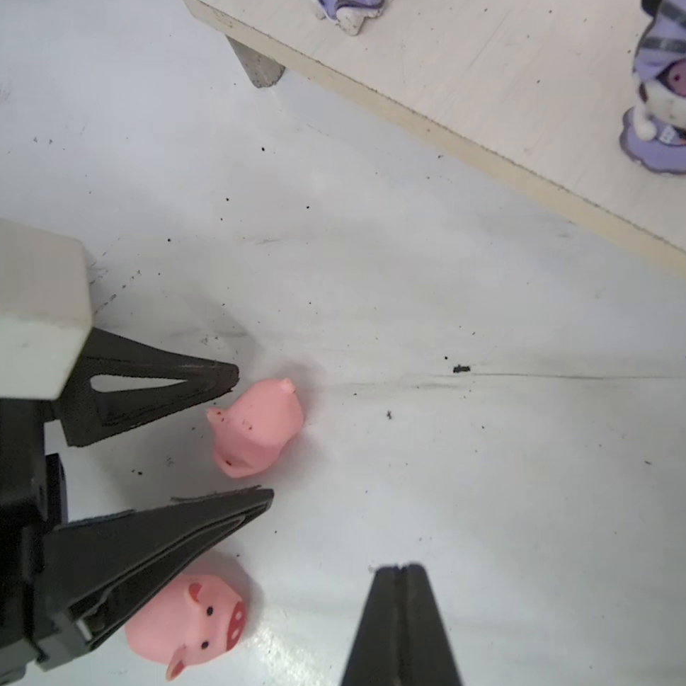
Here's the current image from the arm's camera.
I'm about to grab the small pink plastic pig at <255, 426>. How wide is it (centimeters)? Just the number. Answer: 4.3
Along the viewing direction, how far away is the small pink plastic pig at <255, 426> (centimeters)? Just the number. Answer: 21.2
